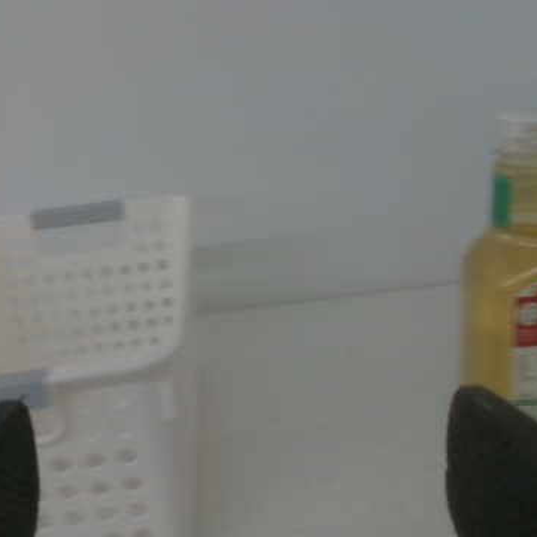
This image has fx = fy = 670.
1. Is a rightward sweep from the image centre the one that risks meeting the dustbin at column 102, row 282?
no
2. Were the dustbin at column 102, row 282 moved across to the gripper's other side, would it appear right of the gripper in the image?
yes
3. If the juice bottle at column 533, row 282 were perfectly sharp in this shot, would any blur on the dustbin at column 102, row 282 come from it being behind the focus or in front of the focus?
behind the focus
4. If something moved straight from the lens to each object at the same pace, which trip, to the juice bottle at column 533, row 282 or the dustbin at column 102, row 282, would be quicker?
the juice bottle
